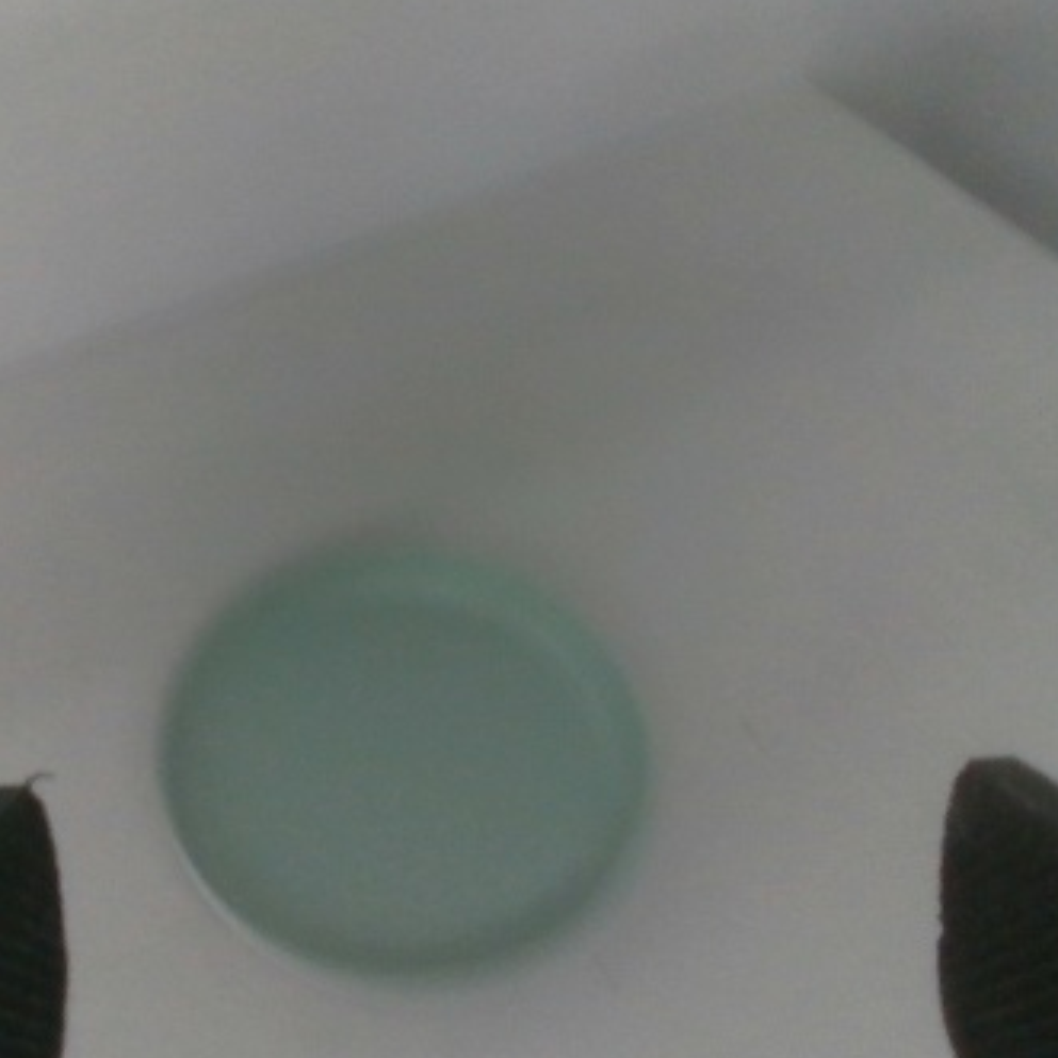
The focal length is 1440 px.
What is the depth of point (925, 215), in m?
0.823
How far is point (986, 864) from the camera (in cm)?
10.8
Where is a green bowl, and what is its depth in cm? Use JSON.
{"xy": [404, 755], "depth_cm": 57.1}
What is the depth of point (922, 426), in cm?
71.4
